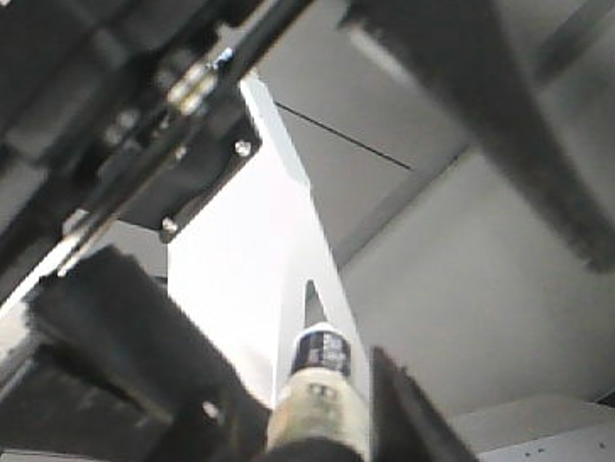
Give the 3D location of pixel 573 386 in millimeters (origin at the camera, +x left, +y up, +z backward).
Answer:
(-347, -204, -1107)

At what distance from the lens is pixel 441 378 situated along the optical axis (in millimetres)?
1247

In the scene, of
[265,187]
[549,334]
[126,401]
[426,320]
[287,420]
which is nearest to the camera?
[287,420]

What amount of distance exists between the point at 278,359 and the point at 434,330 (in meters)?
0.830

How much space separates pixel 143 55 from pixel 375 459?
2.30 inches

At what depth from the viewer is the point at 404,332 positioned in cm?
131.2

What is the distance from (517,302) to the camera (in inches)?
47.09

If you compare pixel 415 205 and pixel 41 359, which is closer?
pixel 41 359

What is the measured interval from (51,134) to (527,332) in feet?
3.706

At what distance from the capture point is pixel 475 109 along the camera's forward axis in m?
0.143

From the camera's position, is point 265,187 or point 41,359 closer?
point 41,359

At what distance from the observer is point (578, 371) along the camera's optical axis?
110.9cm

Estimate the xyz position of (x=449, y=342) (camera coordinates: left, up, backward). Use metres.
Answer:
(-0.212, -0.167, -1.253)

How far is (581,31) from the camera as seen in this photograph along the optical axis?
117.6 cm

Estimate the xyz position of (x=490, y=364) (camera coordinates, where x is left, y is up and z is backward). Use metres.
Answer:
(-0.261, -0.191, -1.201)

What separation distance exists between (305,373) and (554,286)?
1.088m

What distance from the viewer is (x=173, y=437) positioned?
3.76 inches

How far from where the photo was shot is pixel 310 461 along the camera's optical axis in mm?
90

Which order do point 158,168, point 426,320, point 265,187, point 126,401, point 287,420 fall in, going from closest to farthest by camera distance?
point 287,420
point 158,168
point 126,401
point 265,187
point 426,320

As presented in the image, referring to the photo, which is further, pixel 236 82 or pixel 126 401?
pixel 126 401

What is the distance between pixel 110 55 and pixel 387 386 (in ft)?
0.183

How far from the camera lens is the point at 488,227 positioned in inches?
49.45

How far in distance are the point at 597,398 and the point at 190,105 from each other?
1040mm
